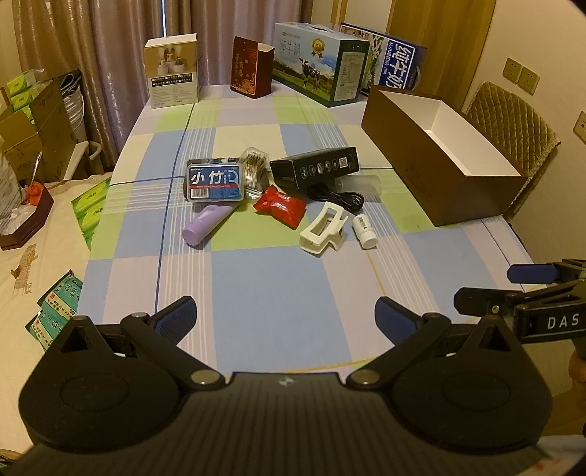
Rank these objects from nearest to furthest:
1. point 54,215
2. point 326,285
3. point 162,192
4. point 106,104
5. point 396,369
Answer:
point 396,369
point 326,285
point 162,192
point 54,215
point 106,104

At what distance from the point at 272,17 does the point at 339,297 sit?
1559mm

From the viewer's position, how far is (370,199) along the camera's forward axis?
460mm

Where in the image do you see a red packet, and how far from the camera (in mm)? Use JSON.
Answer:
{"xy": [280, 206], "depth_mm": 395}

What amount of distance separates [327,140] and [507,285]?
0.466 metres

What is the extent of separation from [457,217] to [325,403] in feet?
1.579

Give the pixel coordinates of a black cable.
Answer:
[337,199]

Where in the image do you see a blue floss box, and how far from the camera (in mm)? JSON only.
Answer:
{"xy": [214, 182], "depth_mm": 379}

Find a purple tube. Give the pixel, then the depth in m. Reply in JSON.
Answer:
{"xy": [206, 224], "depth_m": 0.359}

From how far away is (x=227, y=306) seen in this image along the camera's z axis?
1.012 ft

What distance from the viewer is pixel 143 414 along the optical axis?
0.140 feet

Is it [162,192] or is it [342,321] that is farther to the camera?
[162,192]

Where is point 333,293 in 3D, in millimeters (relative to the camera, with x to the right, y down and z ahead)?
(59, 75, 333)

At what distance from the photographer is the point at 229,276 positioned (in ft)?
1.103

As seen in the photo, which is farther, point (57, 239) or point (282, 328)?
point (57, 239)

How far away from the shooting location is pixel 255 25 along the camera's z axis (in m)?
1.176

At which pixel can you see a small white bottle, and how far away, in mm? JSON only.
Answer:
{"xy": [364, 232], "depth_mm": 375}

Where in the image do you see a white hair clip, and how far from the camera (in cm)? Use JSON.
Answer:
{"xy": [323, 229], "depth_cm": 37.5}

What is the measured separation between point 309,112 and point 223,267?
0.487 metres

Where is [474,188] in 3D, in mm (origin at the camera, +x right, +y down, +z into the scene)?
(305, -73, 365)

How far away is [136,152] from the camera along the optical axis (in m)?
0.489

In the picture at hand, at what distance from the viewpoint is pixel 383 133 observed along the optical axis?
538 millimetres

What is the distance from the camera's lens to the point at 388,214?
43.7cm
